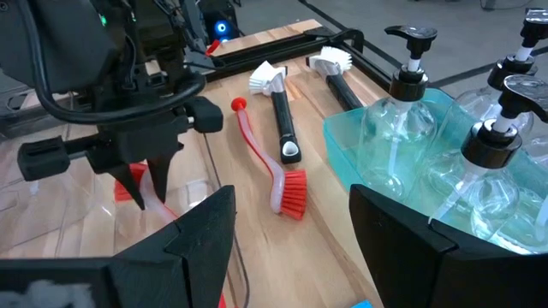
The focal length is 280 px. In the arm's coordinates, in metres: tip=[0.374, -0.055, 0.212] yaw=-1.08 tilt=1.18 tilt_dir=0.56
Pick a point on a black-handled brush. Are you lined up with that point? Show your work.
Black-handled brush: at (267, 78)
Where the gripper would land if it went straight down: below the picture
Error right in the picture ≈ -0.050 m
Error up in the picture ≈ 0.412 m
Picture right, in the arm's axes = (cos(yaw), sin(yaw)) = (cos(-1.08), sin(-1.08)) = (0.471, -0.882)
Picture up, in the arm's axes = (-sin(yaw), cos(yaw)) = (0.882, 0.471)
Move = error right × picture right + error up × picture up = -0.050 × (0.471, -0.882) + 0.412 × (0.882, 0.471) = (0.340, 0.238) m
Goal = tip + move = (0.374, -0.055) + (0.340, 0.238) = (0.714, 0.183) m
Distance to move = √(0.340² + 0.238²) = 0.415 m
Lined up (within 0.02 m)? 0.415 ≥ 0.02, so no
